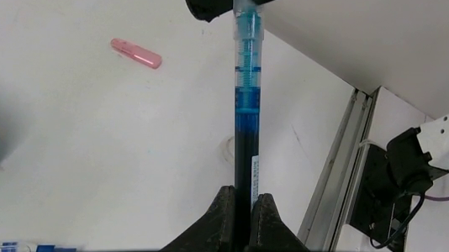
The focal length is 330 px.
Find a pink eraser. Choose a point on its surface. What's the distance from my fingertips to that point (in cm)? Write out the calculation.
Where the fingertips would meet: pixel (248, 198), depth ≈ 14.9 cm
Pink eraser: pixel (152, 60), depth ≈ 56.3 cm
Ahead = object depth − fingertip depth = 56.3 − 14.9 = 41.4 cm
Right of the fingertips ≈ -18.0 cm
Down from the fingertips ≈ -19.1 cm
Straight-line distance = √(ahead² + right² + down²) = √(41.4² + (-18.0)² + (-19.1)²) = 49.0 cm
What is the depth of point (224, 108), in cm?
57.7
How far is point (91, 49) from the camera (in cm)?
53.6
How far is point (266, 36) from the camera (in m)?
0.724
